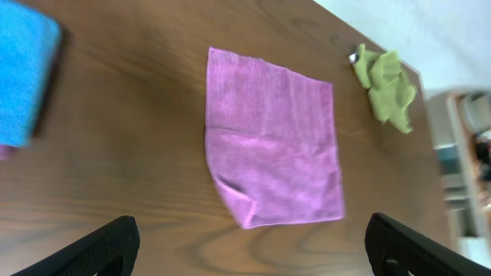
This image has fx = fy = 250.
The remaining forward travel before the fingers are even with the purple cloth at [271, 145] is 12 in.
